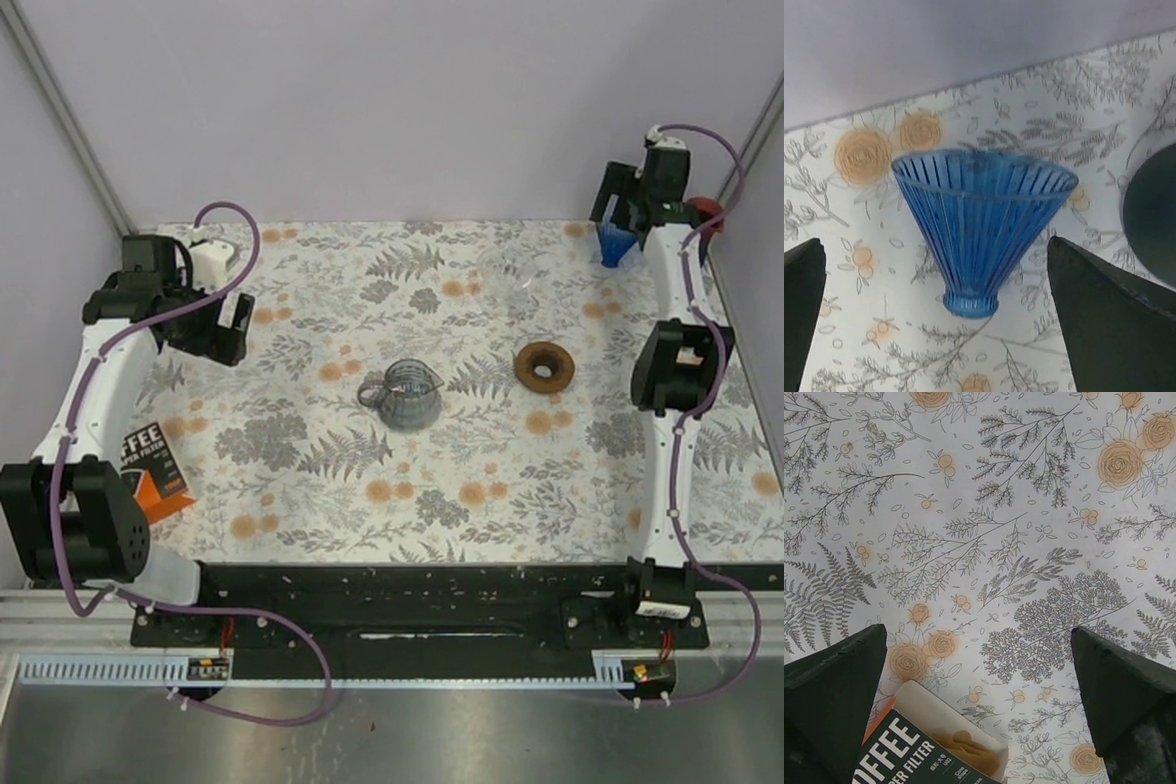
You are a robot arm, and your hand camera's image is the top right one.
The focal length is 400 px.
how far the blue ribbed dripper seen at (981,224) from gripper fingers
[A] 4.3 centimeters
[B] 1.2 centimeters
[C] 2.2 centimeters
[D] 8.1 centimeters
[A]

